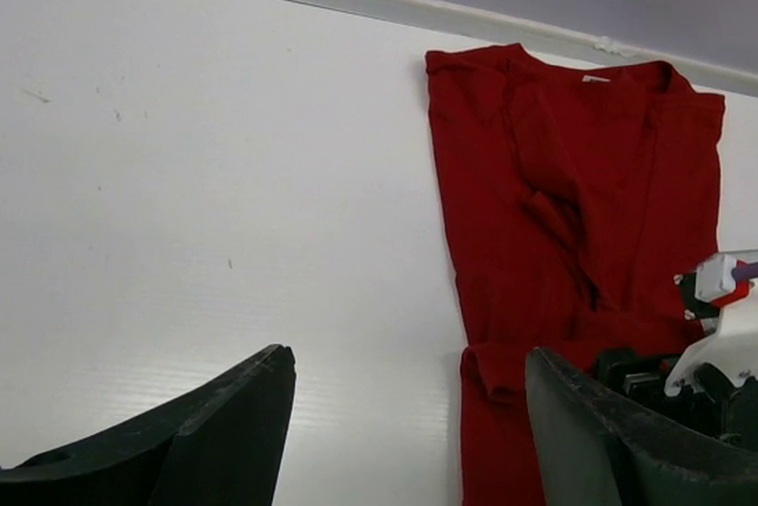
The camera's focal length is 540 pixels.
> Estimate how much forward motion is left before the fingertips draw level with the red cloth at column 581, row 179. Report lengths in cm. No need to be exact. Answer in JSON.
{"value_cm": 26}
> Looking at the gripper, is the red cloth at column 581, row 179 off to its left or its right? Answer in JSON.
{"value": "right"}
